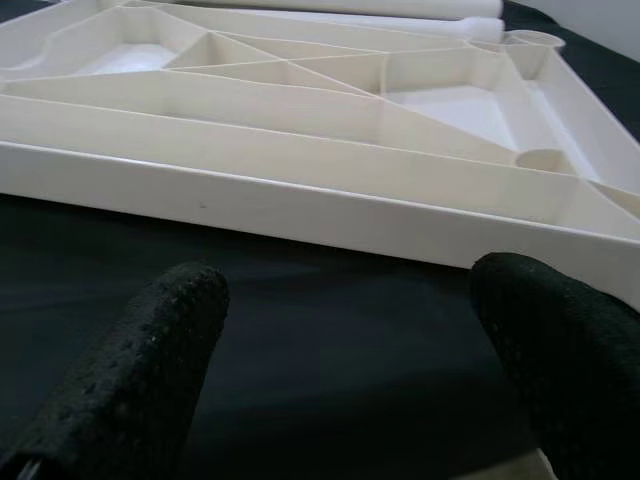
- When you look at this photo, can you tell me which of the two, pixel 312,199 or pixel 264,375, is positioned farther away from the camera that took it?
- pixel 312,199
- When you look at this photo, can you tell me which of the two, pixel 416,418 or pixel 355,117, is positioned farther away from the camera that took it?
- pixel 355,117
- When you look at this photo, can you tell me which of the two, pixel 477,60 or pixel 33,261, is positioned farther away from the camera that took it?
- pixel 477,60
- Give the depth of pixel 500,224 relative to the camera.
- about 179 millimeters
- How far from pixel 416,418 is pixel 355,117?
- about 190 millimeters
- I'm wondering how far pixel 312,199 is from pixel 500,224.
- about 85 millimeters
